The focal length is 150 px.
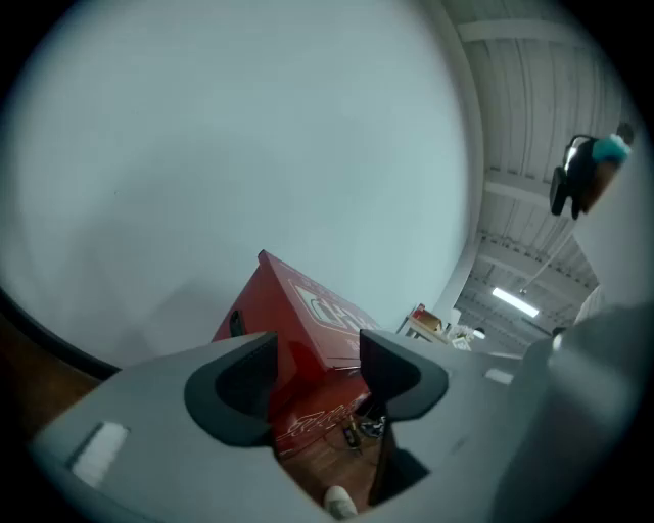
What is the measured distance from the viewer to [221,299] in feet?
0.989

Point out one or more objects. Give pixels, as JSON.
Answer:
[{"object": "box", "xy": [297, 317]}]

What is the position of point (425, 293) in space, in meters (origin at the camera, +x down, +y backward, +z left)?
(0.299, -1.204, -0.872)

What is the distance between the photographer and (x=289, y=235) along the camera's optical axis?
1.154 feet

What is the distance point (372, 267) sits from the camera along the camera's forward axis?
595mm

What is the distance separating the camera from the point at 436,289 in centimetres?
146.3

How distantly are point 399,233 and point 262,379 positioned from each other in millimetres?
682

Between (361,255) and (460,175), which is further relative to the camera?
(460,175)

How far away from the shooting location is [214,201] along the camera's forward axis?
0.239 m

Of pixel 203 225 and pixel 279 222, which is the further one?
pixel 279 222

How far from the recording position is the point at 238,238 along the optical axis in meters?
0.287

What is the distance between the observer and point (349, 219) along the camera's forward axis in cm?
44.6

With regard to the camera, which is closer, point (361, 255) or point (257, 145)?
point (257, 145)

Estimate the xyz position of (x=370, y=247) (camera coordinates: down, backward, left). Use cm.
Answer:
(-4.4, -54.6, -16.0)

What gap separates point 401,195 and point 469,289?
436.4 cm

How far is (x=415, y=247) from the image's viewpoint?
76.3cm

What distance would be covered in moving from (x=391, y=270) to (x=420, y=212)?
32.8 cm

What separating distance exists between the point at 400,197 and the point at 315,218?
393 mm
